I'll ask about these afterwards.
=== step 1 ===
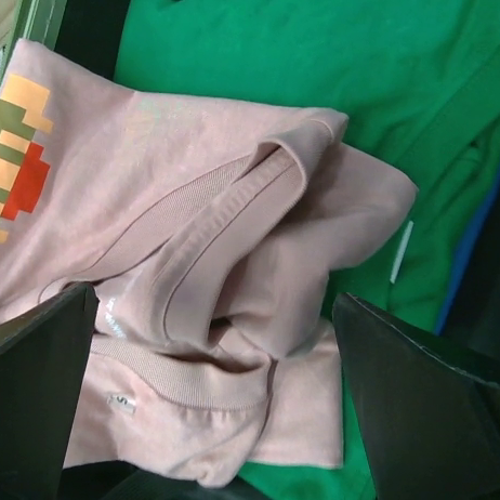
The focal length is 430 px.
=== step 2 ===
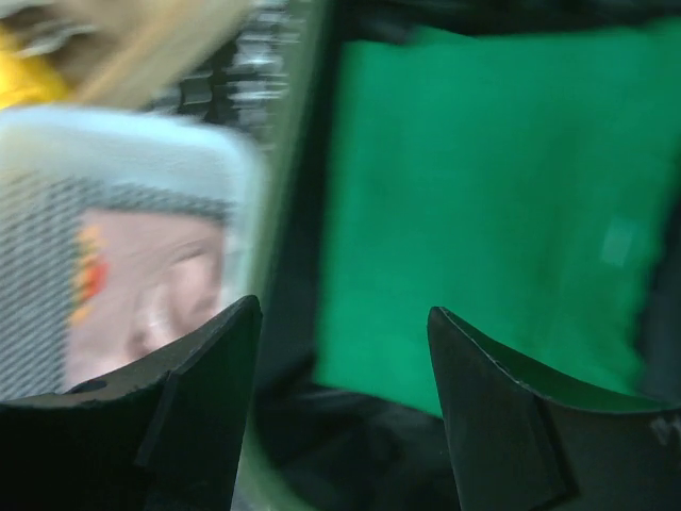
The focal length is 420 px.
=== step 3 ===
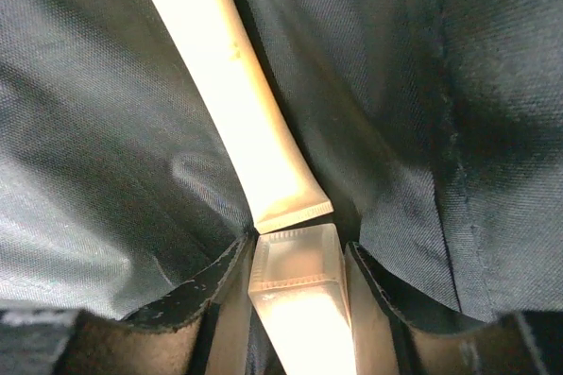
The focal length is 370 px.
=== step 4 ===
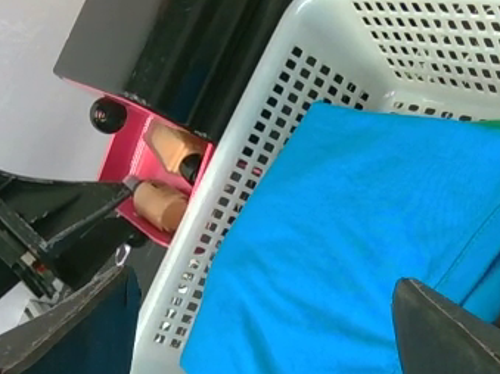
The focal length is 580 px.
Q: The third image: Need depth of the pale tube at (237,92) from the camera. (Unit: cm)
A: Around 11.5 centimetres
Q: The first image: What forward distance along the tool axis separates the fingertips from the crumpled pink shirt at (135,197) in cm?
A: Around 7.3 centimetres
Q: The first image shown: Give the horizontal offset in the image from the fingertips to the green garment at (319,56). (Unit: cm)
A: 5.3 centimetres right
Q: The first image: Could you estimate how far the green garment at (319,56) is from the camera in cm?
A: Around 20.6 centimetres
